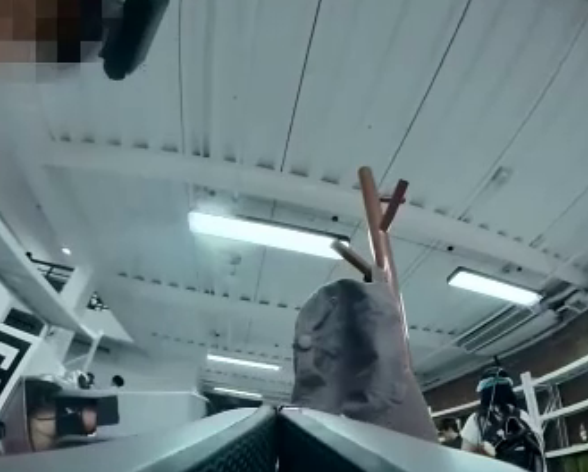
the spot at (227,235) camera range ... 1.9m
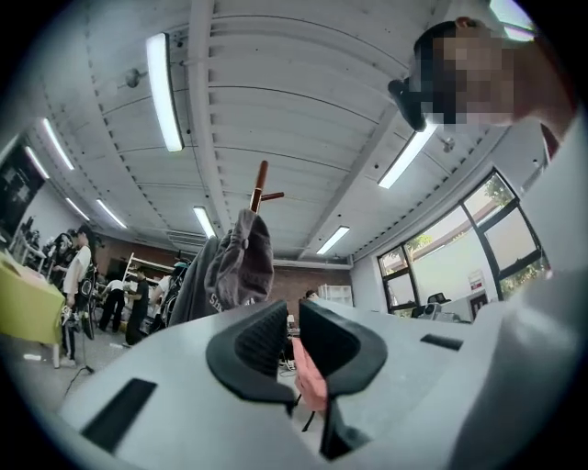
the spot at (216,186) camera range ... 1.9m
